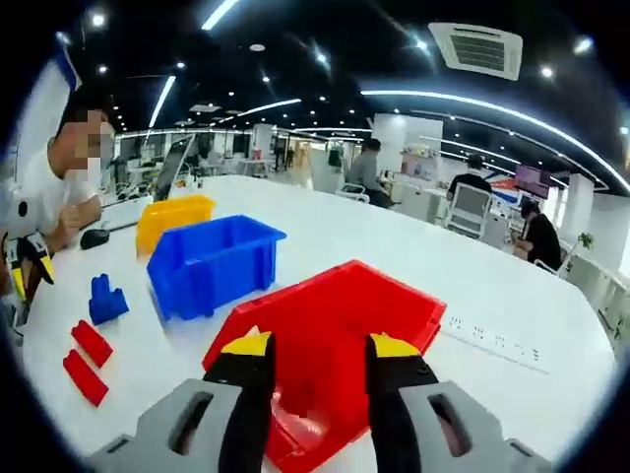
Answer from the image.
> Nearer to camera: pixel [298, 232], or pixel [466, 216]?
Pixel [298, 232] is nearer the lens.
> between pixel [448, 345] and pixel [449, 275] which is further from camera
Farther: pixel [449, 275]
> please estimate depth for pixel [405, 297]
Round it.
Estimated at 17 centimetres.
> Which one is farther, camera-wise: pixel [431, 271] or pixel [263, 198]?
Pixel [263, 198] is further away.
